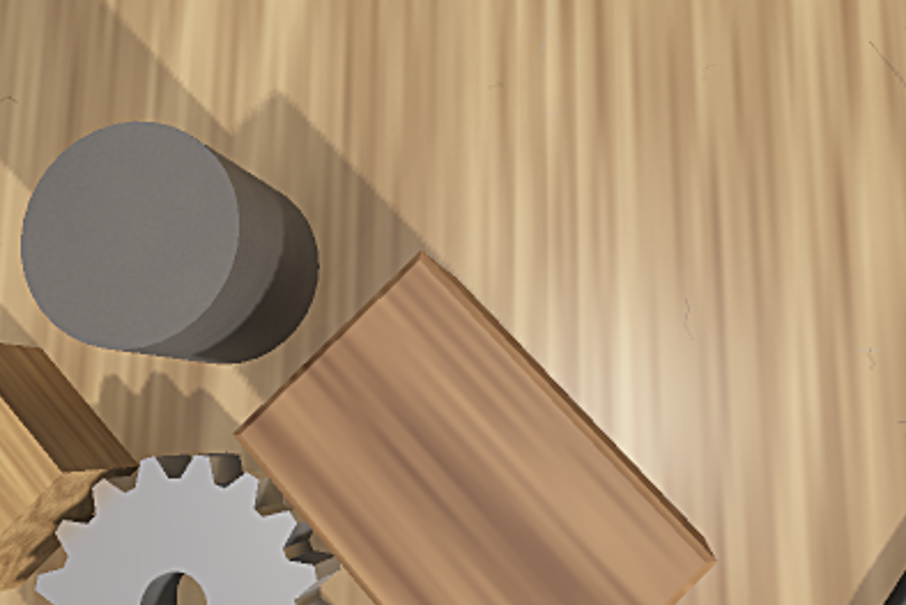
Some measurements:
Operator: Sideways move to line up with the cylinder at column 166, row 249, please. (in millimetres)
Robot: left 46 mm
Operator: I need to point straight at the gear at column 208, row 541. How much left/right, how much up/down (millimetres)?
Robot: left 43 mm, down 76 mm
Operator: How far to the left or right of where the gripper is pointing is the block at column 472, row 493 (millimetres)?
Robot: right 5 mm
Operator: whats the distance gripper tips -> pixel column 221, row 502
(in millimetres)
Robot: around 127 mm
Operator: Given the wrist camera frame, should the end effector be moved up or down to point directly at the block at column 472, row 493?
Robot: down
Operator: remaining gripper advance to the cylinder at column 166, row 249 (millimetres)?
Robot: around 92 mm
